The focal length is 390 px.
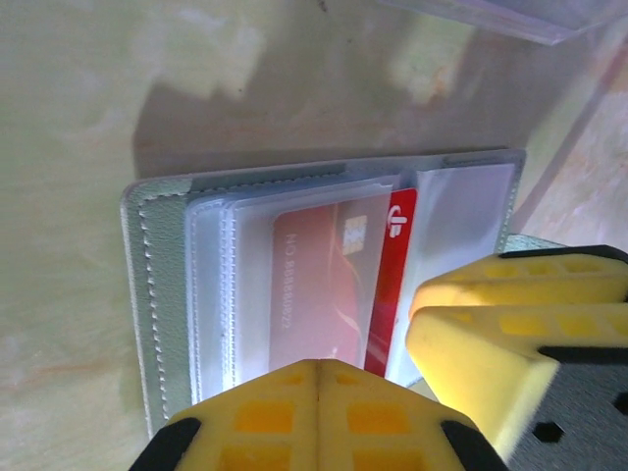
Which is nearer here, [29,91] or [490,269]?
[29,91]

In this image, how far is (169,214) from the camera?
8.2 cm

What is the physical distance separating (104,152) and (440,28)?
0.10 metres

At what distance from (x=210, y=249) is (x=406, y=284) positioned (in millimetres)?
78

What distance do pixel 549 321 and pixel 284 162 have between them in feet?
0.26

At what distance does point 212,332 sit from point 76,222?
0.04 meters

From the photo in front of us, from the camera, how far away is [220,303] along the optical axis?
0.308ft

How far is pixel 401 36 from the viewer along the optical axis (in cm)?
10.7

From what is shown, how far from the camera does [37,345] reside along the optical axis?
7.8 cm

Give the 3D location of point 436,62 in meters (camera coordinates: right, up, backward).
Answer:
(0.038, 0.053, -0.118)

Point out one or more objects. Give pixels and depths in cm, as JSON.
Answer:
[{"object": "bare strip", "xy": [397, 265], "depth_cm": 12.9}]

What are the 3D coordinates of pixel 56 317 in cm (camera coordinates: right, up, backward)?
(-5.3, -1.7, -7.8)

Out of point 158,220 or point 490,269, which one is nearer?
point 158,220

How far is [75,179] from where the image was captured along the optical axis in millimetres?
71

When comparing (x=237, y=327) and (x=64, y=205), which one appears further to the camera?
(x=237, y=327)

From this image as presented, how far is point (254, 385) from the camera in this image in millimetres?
77

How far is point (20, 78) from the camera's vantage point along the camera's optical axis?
2.44 inches

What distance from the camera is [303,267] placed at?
0.10 m
